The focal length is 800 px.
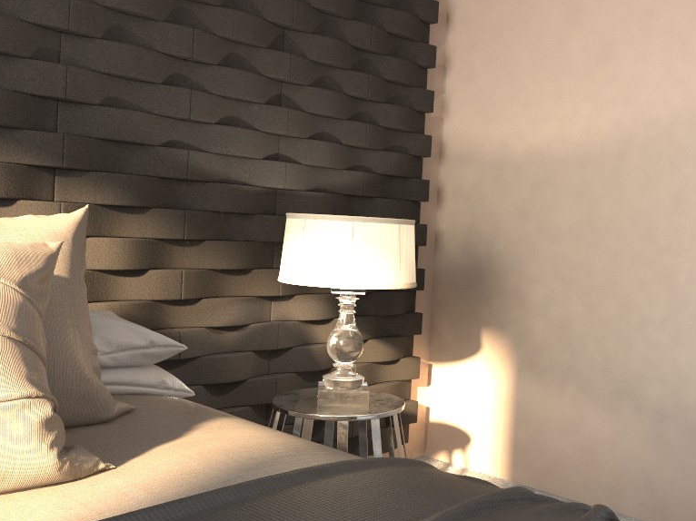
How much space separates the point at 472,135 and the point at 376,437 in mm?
1574

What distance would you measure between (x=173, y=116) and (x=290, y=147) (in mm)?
499

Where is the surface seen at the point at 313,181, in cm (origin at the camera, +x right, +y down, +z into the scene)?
(-13, -31, 316)

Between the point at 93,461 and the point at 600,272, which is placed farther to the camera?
the point at 600,272

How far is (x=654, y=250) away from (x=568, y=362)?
0.60 m

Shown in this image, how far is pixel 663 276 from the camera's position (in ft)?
9.45

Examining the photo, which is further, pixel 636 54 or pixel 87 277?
pixel 636 54

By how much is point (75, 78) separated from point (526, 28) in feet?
6.02

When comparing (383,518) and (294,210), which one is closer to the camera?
(383,518)

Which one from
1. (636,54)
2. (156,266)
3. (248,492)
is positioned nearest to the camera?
(248,492)

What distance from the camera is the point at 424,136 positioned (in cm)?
353

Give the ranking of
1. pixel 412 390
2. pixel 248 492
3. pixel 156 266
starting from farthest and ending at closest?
pixel 412 390, pixel 156 266, pixel 248 492

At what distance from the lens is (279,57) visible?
9.76 ft

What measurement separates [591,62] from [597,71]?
0.05 meters

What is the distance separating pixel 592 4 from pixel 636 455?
5.92 ft

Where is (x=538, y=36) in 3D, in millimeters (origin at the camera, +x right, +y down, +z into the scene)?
(805, -957, 3315)

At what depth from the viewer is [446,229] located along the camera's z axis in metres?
3.70

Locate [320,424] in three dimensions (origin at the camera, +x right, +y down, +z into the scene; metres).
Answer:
(-0.11, 0.65, 3.26)

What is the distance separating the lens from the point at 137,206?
2647 mm

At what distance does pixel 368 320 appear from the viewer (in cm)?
338

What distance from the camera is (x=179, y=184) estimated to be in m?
2.79

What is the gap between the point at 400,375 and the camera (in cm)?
355

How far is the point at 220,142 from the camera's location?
2841 millimetres
